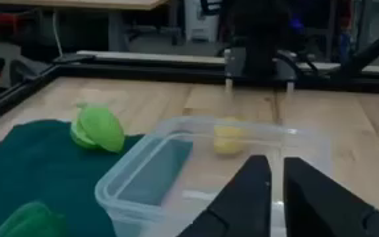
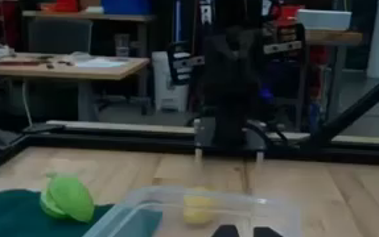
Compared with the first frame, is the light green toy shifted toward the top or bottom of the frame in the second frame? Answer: Bottom
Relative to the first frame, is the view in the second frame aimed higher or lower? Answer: Higher
